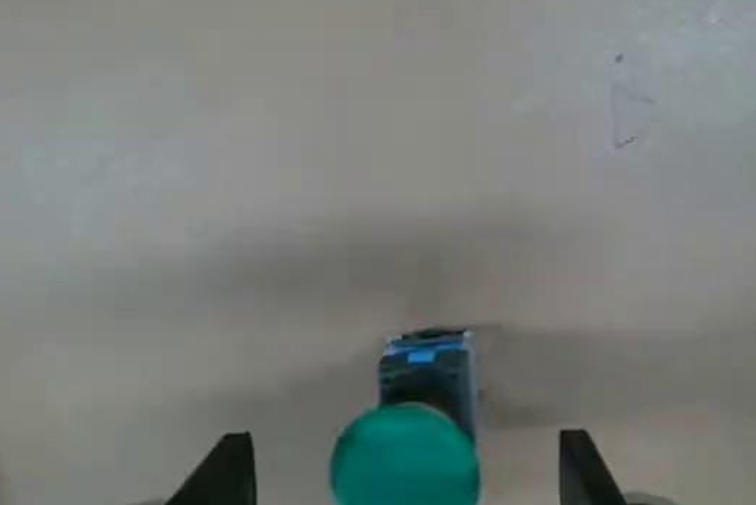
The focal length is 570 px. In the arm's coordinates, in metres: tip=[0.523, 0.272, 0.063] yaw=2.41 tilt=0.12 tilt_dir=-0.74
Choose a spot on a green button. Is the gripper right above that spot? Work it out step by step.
Green button: at (404, 470)
Spot straight below the gripper: (411, 438)
Gap right in the picture ~ 0.001 m
Gap up in the picture ~ 0.000 m
Picture right, in the arm's axes = (cos(yaw), sin(yaw)) = (cos(2.41), sin(2.41)) = (-0.744, 0.668)
Picture up, in the arm's axes = (-sin(yaw), cos(yaw)) = (-0.668, -0.744)
Move = gap right * picture right + gap up * picture up = 0.001 * (-0.744, 0.668) + 0.000 * (-0.668, -0.744) = (-0.001, 0.001) m
Target = tip + move = (0.523, 0.272) + (-0.001, 0.001) = (0.522, 0.273) m
Distance to move = sqrt((-0.001)**2 + 0.001**2) = 0.001 m
Lined up (within 0.02 m)? 0.001 < 0.02, so yes
